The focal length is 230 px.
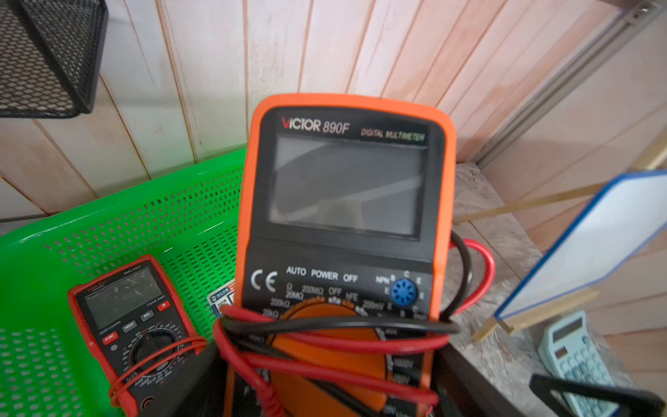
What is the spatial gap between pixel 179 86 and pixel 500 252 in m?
0.624

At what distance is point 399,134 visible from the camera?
0.074 metres

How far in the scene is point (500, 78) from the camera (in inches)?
17.19

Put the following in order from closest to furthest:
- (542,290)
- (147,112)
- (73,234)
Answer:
(73,234) → (147,112) → (542,290)

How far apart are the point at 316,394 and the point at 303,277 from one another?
0.029 metres

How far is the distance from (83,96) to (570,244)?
411 mm

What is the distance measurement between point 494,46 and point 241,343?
509 mm

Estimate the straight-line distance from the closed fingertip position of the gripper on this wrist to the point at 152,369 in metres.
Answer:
0.226

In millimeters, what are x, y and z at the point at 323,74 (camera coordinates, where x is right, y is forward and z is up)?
(-5, 310, 173)

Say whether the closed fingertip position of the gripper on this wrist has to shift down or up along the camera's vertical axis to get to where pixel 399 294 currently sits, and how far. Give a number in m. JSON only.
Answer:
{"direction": "up", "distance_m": 0.027}

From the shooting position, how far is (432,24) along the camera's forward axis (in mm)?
307

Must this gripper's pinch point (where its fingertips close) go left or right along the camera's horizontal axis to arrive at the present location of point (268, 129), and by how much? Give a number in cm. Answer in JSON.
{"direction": "left", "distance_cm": 2.0}

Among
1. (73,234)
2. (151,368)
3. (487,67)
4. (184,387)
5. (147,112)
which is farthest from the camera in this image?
(487,67)

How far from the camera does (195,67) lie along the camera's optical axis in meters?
0.251

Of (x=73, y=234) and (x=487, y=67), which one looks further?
(x=487, y=67)

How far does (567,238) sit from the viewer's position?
0.237 meters

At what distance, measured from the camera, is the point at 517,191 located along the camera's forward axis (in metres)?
0.595

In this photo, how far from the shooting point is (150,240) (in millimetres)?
298

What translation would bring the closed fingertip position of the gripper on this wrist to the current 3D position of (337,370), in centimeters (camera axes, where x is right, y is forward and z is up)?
(0.3, -2.6, 0.7)

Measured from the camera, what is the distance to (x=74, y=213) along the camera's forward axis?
0.769ft

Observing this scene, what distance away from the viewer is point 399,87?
372 millimetres

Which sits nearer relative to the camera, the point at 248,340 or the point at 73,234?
the point at 248,340

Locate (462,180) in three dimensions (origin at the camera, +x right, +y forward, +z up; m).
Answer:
(0.340, 0.589, 0.077)

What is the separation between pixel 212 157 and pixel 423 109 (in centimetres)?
34.4

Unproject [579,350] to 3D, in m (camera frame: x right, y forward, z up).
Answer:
(0.440, 0.406, -0.223)

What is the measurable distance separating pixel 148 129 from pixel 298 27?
210 millimetres

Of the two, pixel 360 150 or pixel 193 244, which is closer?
pixel 360 150
